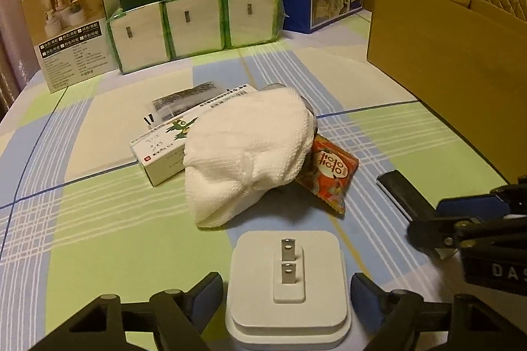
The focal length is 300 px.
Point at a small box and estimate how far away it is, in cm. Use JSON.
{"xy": [158, 149], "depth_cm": 21.7}
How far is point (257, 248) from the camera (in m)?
0.150
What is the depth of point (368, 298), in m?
0.120
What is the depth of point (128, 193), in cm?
21.9
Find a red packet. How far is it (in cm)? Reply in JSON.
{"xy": [329, 166], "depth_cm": 21.0}
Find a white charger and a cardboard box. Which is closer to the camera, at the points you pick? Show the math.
White charger: pixel (287, 291), depth ~ 13.0 cm
Cardboard box: pixel (522, 99), depth ~ 18.1 cm
Compare the depths: 13.0 < 18.1
Closer to the camera: white charger
